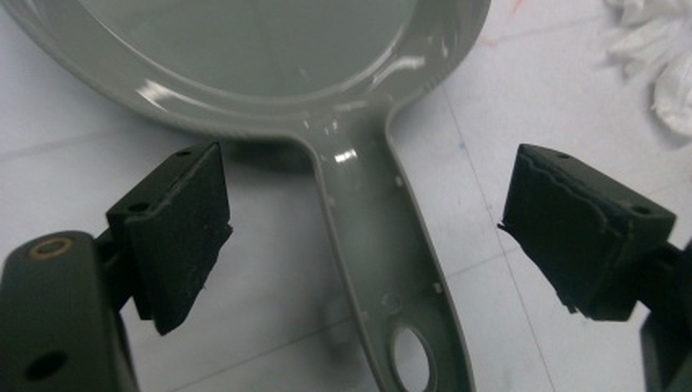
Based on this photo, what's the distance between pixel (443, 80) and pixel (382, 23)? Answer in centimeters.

3.5 centimeters

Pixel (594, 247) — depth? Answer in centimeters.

7.2 centimeters

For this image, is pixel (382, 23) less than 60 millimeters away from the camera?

no

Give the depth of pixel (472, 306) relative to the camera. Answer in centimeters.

13.8 centimeters

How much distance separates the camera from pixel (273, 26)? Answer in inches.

5.4 inches

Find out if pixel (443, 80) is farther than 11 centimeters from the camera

yes

